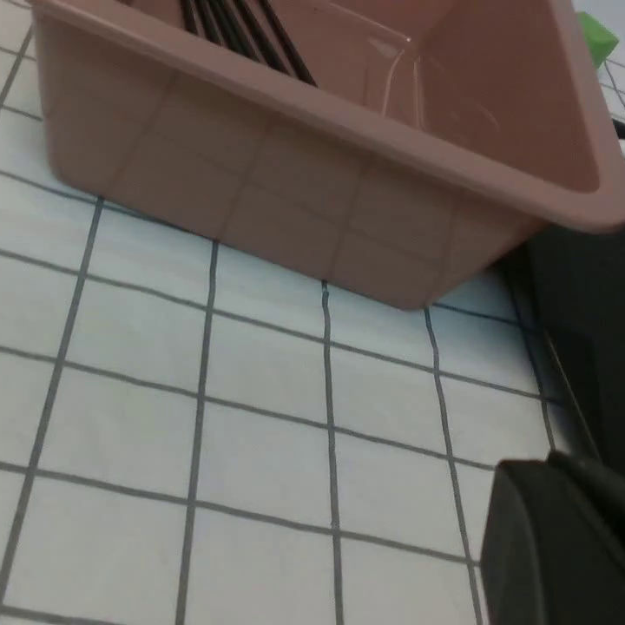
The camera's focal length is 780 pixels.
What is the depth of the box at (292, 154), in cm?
28.7
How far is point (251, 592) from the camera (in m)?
0.228
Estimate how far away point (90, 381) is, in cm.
25.6
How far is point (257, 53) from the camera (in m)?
0.419
